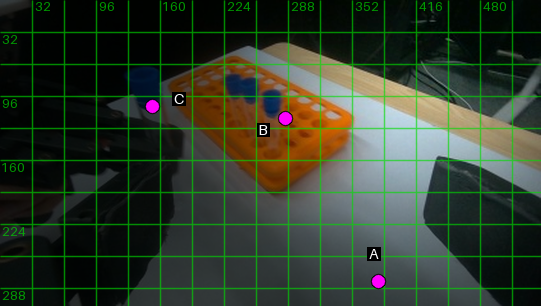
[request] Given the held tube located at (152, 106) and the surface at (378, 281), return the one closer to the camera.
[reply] the held tube located at (152, 106)
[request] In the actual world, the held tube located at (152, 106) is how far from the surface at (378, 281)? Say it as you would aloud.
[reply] two hundred thirteen millimetres
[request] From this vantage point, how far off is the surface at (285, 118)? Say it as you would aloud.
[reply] three hundred thirteen millimetres
